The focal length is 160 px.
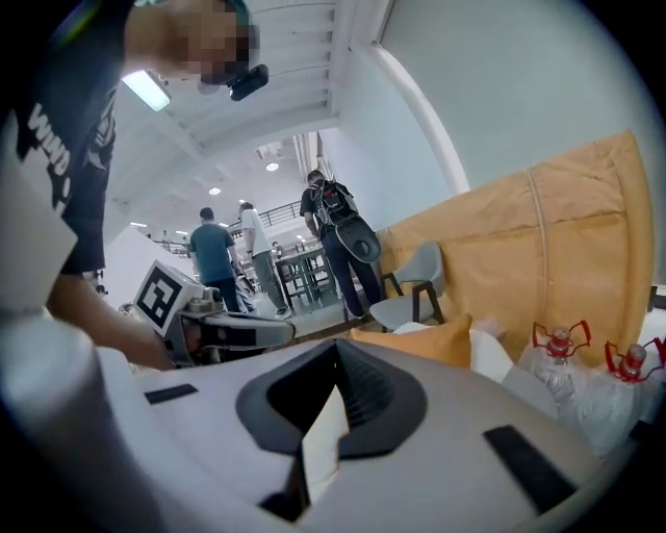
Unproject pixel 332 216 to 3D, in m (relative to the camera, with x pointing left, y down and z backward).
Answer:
(0.021, -0.433, -1.437)

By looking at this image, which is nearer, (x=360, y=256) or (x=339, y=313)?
(x=360, y=256)

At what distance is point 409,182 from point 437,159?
32.6 cm

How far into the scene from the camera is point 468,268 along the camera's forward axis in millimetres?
707

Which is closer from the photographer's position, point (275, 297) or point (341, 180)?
point (275, 297)

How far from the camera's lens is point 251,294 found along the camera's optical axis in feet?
10.051

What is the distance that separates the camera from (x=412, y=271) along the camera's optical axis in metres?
1.119

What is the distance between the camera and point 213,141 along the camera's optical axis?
1.516m

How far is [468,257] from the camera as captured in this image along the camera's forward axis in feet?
2.274

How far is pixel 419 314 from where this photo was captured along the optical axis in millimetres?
767

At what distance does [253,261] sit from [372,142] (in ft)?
6.396

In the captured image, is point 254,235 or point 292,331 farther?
point 254,235

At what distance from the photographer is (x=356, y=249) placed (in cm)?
140.7

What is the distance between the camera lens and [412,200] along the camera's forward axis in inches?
42.48

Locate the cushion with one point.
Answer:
(427, 339)

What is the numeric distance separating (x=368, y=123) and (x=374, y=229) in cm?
120.8

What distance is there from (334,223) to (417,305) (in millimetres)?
1006

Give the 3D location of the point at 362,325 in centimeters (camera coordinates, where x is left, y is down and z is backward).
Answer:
(-29.3, 66.6, -155.9)
